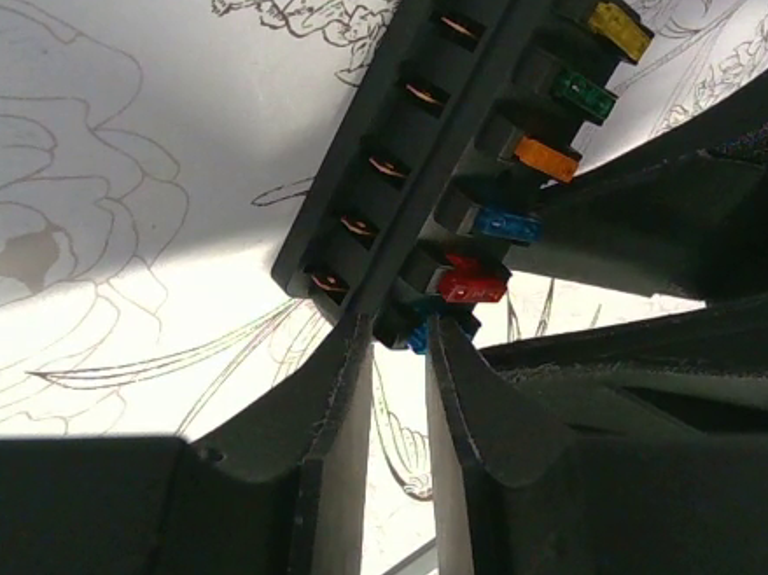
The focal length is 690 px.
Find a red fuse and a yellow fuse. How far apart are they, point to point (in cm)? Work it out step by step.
Red fuse: pixel (467, 285), depth ≈ 14.9 cm
Yellow fuse: pixel (607, 20), depth ≈ 13.4 cm
Offset across the image ≈ 5.9 cm
Depth offset = 14.9 − 13.4 = 1.5 cm
Total distance = √(offset across the image² + depth offset²) = √(5.9² + 1.5²) = 6.1 cm
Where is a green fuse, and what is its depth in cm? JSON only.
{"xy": [572, 86], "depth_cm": 13.7}
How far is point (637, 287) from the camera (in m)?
0.203
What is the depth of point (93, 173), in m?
0.122
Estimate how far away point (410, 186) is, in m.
0.143
